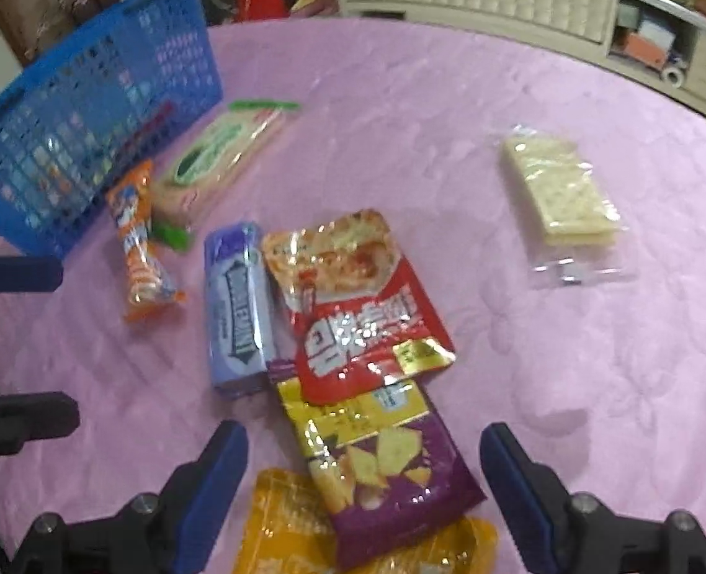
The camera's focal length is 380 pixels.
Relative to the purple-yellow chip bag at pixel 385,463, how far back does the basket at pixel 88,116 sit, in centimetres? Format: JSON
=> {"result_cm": 7.5}
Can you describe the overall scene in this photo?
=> Several packaged snacks are spread out on a table with a pink covering, and a plastic basket stands at the upper left. Dark gripper parts reach in from the bottom and left edges, and pale furniture is visible in the background.
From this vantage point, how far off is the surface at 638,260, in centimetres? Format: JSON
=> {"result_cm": 14.5}
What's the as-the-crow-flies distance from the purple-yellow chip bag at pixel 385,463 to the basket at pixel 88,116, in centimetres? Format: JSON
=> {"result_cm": 25.7}
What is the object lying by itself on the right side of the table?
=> It is a pale yellow cracker in a clear plastic wrapper.
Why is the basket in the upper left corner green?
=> The basket is not green; it is blue.
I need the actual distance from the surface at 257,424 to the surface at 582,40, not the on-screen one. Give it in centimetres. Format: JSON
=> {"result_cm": 151.3}
